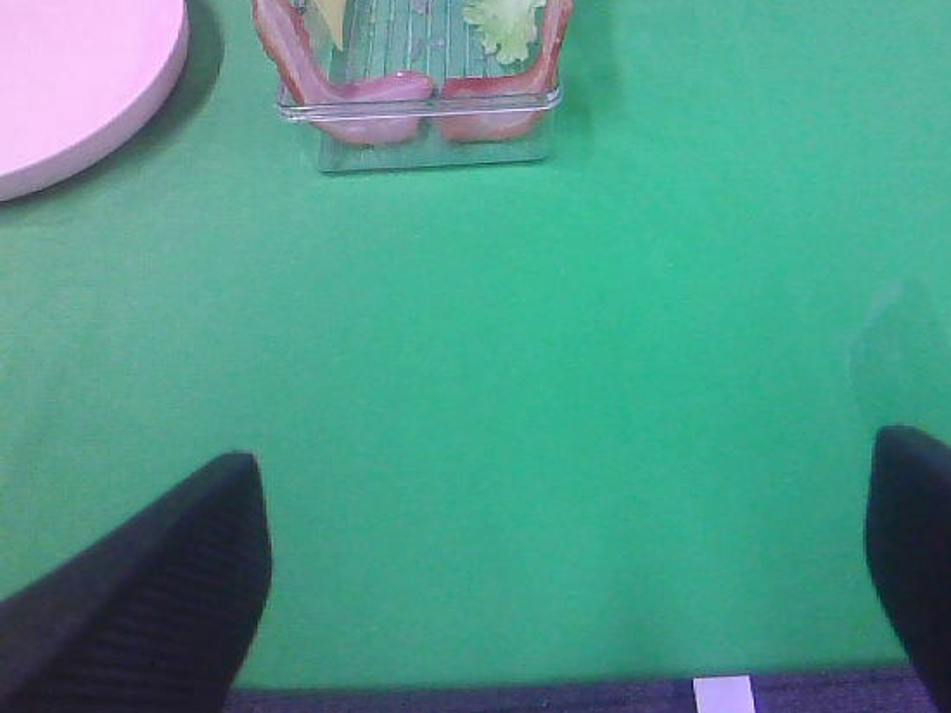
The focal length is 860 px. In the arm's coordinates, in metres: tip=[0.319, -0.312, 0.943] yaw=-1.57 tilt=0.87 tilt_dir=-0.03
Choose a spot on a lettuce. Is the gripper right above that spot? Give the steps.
Lettuce: pixel (502, 7)
Where the gripper would land: (520, 655)
Error right in the image ≈ -0.013 m
Error up in the image ≈ 0.343 m
Image right, in the arm's axes = (cos(yaw), sin(yaw)) = (cos(-1.57), sin(-1.57)) = (0.001, -1.000)
Image up, in the arm's axes = (-sin(yaw), cos(yaw)) = (1.000, 0.001)
Move = error right · image right + error up · image up = -0.013 · (0.001, -1.000) + 0.343 · (1.000, 0.001) = (0.343, 0.013) m
Target = tip + move = (0.319, -0.312) + (0.343, 0.013) = (0.662, -0.299) m
Length of the move = √(0.343² + 0.013²) = 0.343 m
Lined up (within 0.02 m)? 0.343 ≥ 0.02, so no
